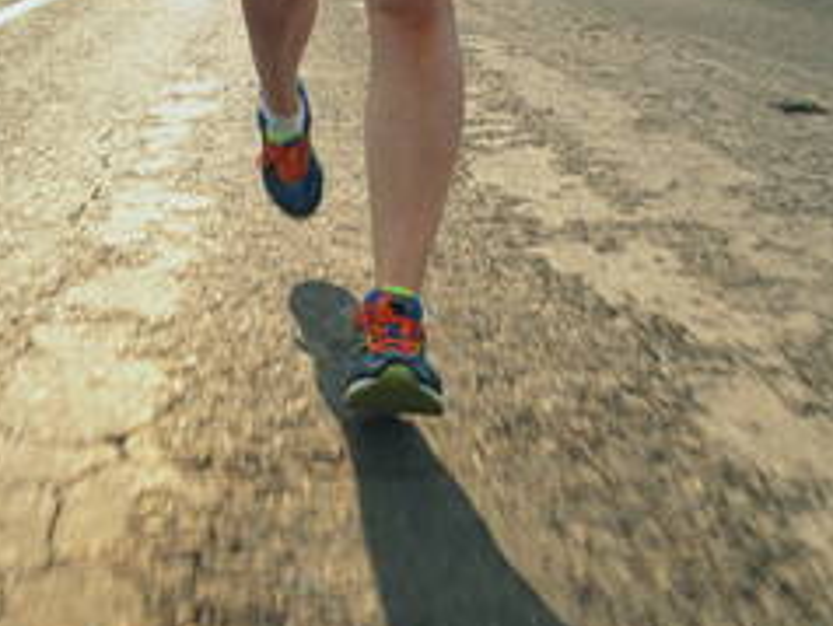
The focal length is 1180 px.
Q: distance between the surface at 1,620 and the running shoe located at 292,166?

Roughly 905 millimeters in a straight line.

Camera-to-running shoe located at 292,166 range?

1637 millimeters.

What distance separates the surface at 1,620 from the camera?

Estimated at 882 millimeters.

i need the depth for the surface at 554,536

It's 964 millimeters away.

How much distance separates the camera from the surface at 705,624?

Estimated at 880 millimeters.

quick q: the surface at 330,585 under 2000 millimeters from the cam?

Yes

